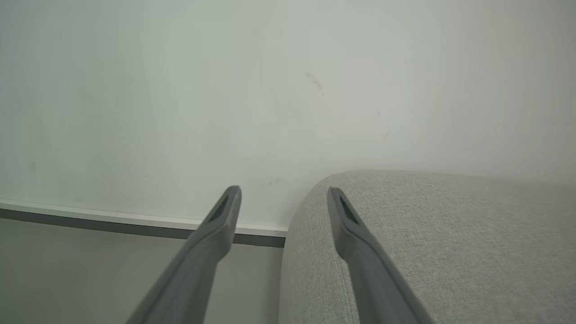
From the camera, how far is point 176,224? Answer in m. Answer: around 0.551 meters
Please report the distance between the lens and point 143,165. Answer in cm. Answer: around 47.5 centimeters
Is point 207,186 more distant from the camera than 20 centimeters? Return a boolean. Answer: true
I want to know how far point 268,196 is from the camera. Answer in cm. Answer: around 51.5 centimeters
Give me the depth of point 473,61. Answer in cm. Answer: around 35.6 centimeters
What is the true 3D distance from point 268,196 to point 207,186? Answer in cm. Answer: around 14.0 centimeters
